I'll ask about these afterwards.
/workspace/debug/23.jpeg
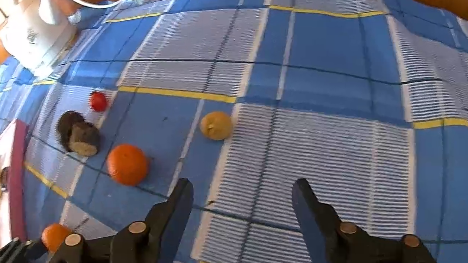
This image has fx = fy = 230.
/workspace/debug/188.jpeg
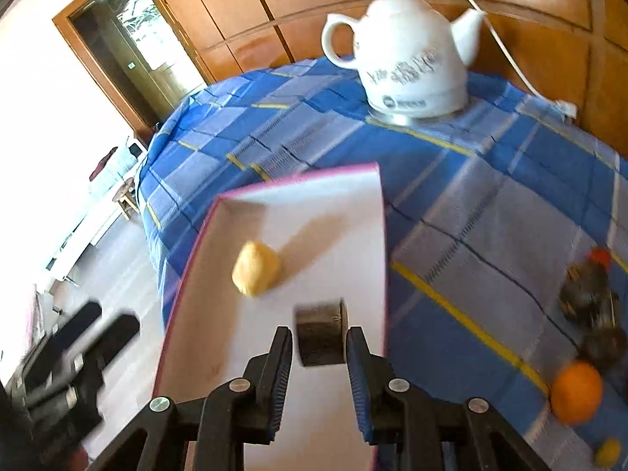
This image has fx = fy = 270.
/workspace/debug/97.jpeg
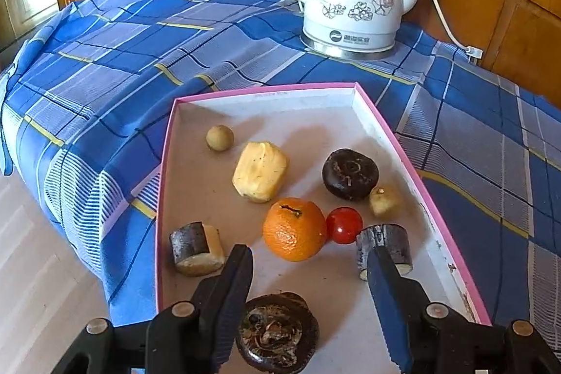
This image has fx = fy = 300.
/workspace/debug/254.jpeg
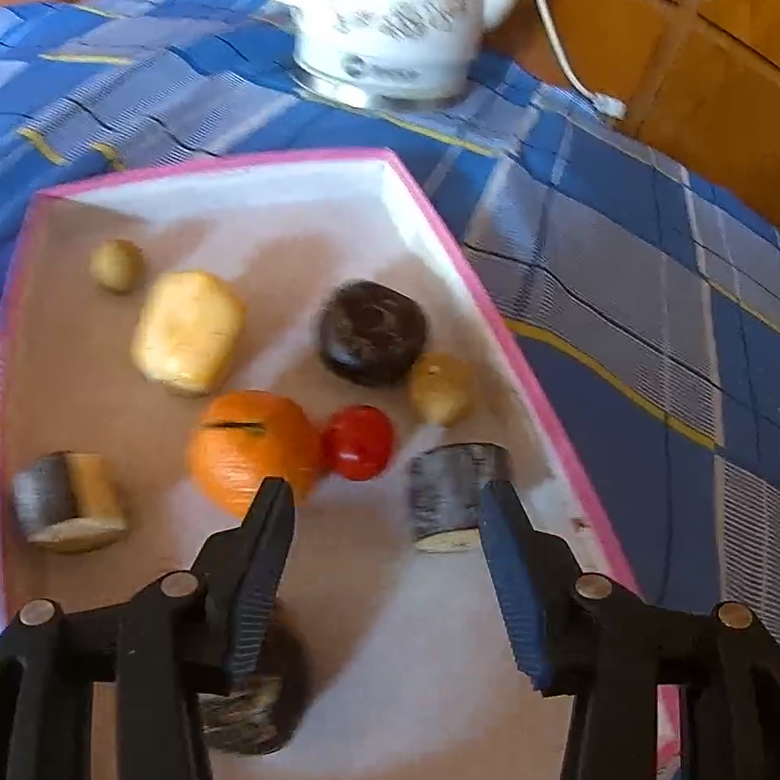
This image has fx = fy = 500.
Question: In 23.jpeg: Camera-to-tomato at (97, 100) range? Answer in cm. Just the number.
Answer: 24.5

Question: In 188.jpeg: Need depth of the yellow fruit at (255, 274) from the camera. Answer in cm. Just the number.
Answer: 21.3

